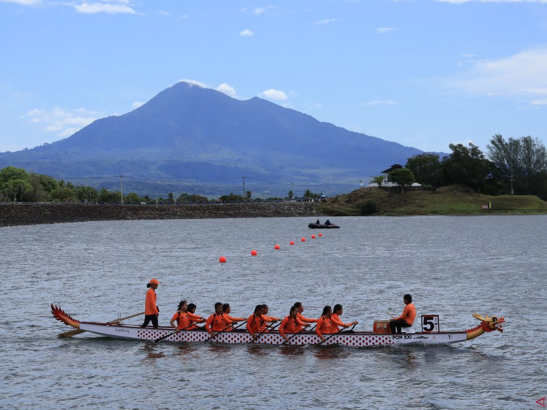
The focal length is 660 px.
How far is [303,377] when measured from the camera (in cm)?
2892

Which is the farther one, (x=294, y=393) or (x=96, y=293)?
(x=96, y=293)

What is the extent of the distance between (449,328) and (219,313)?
13466 millimetres

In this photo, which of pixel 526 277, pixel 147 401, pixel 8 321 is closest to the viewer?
pixel 147 401

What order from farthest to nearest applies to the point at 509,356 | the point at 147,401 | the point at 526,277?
the point at 526,277, the point at 509,356, the point at 147,401

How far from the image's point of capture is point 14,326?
130ft

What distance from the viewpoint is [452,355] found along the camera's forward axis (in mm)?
31931

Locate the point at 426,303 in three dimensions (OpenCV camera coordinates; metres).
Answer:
(10.86, 7.02, 46.39)

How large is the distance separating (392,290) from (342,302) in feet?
23.9

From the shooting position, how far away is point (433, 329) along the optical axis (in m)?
32.3

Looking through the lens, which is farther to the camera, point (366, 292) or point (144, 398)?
point (366, 292)

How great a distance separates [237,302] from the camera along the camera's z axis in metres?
47.1

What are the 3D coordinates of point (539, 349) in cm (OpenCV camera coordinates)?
(1333, 723, 3259)

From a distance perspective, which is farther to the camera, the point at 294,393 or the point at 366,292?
the point at 366,292

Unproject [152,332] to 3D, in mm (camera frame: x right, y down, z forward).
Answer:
(-6399, 6772, 34816)

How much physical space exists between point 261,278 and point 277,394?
35.4 metres

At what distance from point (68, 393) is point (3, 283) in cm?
3660

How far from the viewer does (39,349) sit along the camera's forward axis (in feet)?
112

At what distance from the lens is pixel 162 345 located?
34.6 metres

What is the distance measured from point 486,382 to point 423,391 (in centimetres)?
299

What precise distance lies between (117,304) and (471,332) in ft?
85.7

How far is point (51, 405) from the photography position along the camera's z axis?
25654 millimetres

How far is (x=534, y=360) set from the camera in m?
30.6
